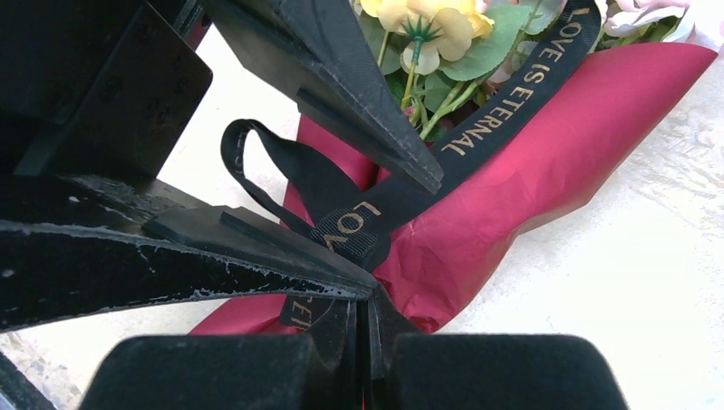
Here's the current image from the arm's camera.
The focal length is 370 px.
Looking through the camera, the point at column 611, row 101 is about 6.6 inches away.
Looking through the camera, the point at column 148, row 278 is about 2.8 inches away.
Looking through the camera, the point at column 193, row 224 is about 3.2 inches away.
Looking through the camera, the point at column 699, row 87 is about 9.5 inches away.
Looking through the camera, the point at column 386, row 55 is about 7.7 inches away.
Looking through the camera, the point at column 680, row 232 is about 9.0 inches away.
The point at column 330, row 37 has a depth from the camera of 3.0 inches.
